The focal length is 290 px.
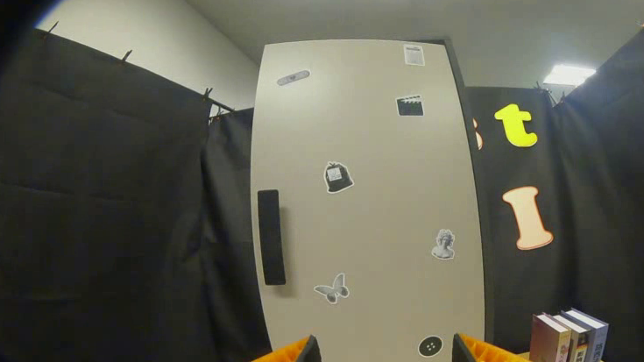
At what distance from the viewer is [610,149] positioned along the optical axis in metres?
0.653

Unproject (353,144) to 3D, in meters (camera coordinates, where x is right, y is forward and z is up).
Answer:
(0.040, 0.375, 0.056)

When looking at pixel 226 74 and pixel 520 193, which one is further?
pixel 226 74

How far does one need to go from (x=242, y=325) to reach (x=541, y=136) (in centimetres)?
164.0

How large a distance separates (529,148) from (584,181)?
1.031 ft

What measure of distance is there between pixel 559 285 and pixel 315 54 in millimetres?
1226

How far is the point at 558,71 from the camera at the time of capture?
2.099 m

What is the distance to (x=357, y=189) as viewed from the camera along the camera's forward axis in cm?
35.8

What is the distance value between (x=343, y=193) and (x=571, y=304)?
3.845 feet

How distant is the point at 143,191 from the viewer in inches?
38.93

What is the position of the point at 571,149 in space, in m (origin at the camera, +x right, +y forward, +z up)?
(1.069, 0.909, 0.213)

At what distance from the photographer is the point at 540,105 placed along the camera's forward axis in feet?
3.563

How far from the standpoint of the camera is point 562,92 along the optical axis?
3.210 ft

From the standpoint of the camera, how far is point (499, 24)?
5.678 feet

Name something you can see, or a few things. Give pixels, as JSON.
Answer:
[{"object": "white cabinet", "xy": [370, 225]}, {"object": "black plastic handle", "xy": [271, 237]}]

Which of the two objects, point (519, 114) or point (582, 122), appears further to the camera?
point (519, 114)

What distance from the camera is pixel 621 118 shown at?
1.873 feet

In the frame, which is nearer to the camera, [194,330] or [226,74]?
[194,330]
